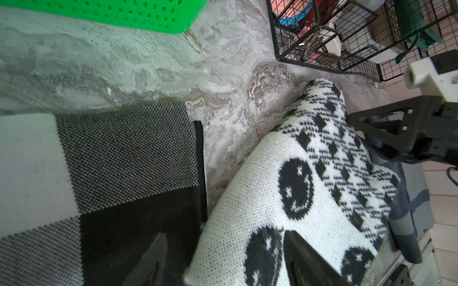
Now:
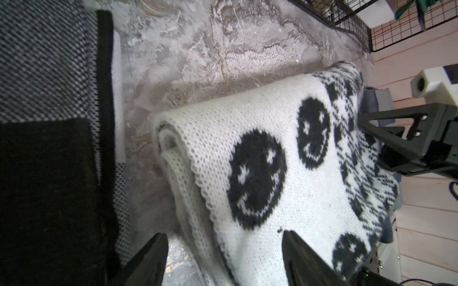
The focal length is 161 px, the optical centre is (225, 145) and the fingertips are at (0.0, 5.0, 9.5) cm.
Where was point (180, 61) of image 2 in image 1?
[231, 132]
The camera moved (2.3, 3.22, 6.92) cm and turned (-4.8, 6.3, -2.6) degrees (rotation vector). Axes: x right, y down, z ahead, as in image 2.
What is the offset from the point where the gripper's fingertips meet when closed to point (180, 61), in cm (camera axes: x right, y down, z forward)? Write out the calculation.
In image 1: (231, 132)
Lens distortion: small
Without the rotation = (231, 132) rotated by (4.8, -6.3, 2.6) degrees = (214, 118)
Parallax in y = 118 - 61 = 57 px
Pixels from centre = 118 - 145 = -27 px
Depth = (focal length * move down - pixels from centre * move ahead) / parallax = (161 * 3.22 - (-27) * 6.92) / 57 = (518.42 - (-186.84)) / 57 = 705.26 / 57 = 12.4 cm
Right of the camera ~ -3.5 cm
Down from the camera ~ -6.1 cm
Offset = (right, down, depth) - fingertips = (-3.5, -6.1, 12.4) - (0.0, 5.0, 9.5) = (-3.5, -11.1, 2.9) cm
Between the fingers? no
